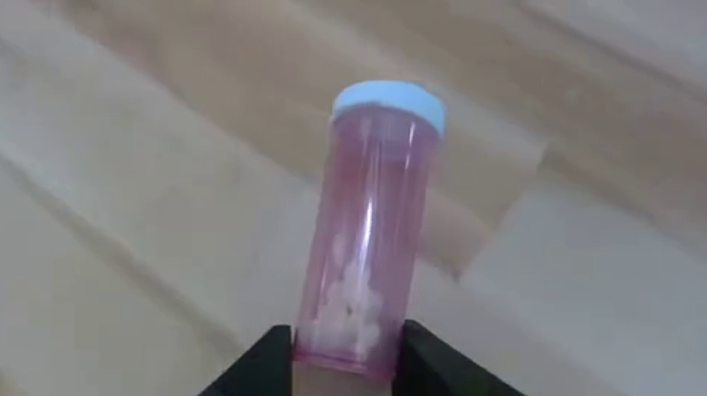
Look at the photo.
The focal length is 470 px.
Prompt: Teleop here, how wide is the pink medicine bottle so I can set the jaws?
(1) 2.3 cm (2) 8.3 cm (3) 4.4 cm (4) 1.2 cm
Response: 1

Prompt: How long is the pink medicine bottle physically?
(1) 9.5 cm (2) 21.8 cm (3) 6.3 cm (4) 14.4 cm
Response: 3

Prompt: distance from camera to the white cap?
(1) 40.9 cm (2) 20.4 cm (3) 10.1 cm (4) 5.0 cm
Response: 3

